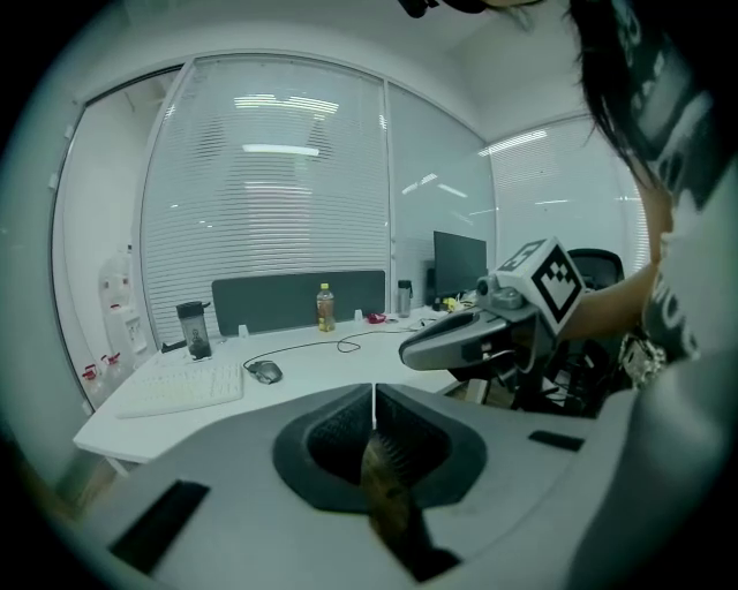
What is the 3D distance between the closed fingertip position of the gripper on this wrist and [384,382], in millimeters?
353

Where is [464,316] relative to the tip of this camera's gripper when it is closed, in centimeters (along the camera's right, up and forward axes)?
(9.9, 2.9, 7.6)

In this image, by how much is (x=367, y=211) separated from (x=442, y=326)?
833 mm

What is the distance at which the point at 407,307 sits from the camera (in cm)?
91.5

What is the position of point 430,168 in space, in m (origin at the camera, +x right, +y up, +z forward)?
(0.411, 0.885, 1.016)

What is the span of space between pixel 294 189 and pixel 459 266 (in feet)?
3.372

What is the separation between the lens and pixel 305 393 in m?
0.364

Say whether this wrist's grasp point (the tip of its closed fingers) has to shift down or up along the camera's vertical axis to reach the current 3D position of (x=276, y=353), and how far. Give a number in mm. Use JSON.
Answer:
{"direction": "down", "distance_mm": 147}

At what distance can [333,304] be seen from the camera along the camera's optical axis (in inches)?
32.53

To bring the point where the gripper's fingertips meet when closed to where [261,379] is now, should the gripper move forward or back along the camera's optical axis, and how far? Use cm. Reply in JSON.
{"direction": "forward", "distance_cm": 27.4}

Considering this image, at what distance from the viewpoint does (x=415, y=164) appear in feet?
3.132

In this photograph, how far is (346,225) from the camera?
827 millimetres

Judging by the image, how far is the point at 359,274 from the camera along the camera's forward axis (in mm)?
862

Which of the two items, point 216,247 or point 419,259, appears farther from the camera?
point 419,259

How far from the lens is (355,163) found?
31.11 inches

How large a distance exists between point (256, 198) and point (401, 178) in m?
0.803

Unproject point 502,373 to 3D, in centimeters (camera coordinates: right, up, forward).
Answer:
(13.9, -8.3, 14.9)

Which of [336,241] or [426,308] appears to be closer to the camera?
[336,241]

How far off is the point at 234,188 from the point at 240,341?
664mm

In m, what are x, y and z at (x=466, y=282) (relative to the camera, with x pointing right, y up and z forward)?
(0.643, 0.086, 1.089)

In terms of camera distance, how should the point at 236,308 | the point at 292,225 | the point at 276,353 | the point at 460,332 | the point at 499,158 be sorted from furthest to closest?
the point at 499,158
the point at 292,225
the point at 236,308
the point at 276,353
the point at 460,332

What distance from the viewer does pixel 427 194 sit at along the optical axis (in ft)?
3.373

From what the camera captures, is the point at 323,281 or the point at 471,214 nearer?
the point at 323,281

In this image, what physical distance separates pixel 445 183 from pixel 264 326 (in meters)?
1.462

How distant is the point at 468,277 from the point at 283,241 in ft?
3.737

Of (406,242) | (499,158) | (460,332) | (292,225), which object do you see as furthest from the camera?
(499,158)

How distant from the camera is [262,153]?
0.587m
